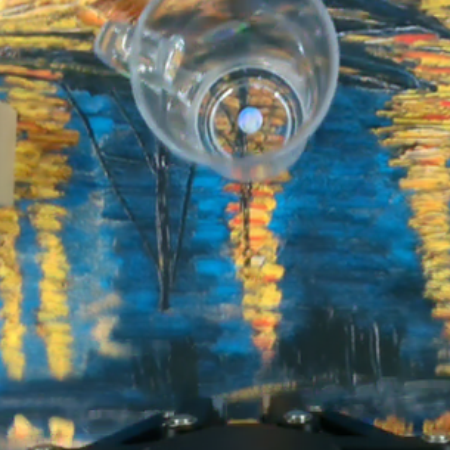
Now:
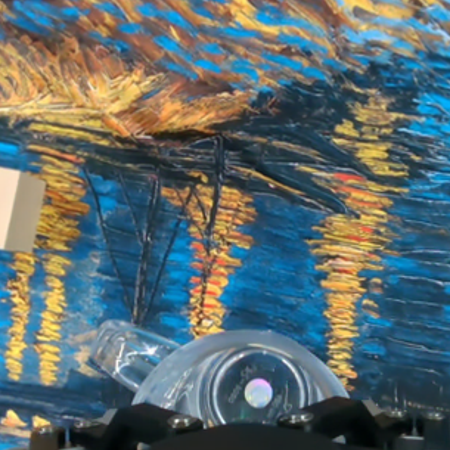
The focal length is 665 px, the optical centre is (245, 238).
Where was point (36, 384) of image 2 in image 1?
[46, 377]
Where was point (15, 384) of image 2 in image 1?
[19, 382]
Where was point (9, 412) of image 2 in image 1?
[17, 419]
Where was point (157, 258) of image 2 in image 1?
[178, 187]
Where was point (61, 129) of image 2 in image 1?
[25, 38]
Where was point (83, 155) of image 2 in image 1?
[59, 68]
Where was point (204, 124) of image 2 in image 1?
[212, 1]
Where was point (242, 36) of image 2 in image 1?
out of view
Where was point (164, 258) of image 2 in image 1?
[188, 186]
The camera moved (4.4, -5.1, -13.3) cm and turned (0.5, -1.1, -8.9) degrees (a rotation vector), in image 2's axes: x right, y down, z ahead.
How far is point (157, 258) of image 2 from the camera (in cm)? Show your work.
In image 1: (178, 187)
Lens distortion: small
Corrected for the turn = (178, 187) rotated by (-0.5, 1.1, 8.9) degrees = (199, 184)
Shift in y = 184 − 258 = -74 px
Pixels from centre = 184 − 238 = -54 px
Depth = (focal length × move down − pixels from centre × move ahead) / shift = (665 × (-5.1) − (-54) × (-13.3)) / (-74) = (-3391.5 − 718.2) / (-74) = -4109.7 / (-74) = 55.5 cm
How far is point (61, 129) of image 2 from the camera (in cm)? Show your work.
In image 1: (25, 38)
Lens distortion: small
Corrected for the turn = (25, 38) rotated by (-0.5, 1.1, 8.9) degrees = (72, 15)
Shift in y = 15 − 129 = -114 px
Pixels from centre = 15 − 238 = -223 px
Depth = (focal length × move down − pixels from centre × move ahead) / shift = (665 × (-5.1) − (-223) × (-13.3)) / (-114) = (-3391.5 − 2965.9) / (-114) = -6357.4 / (-114) = 55.8 cm
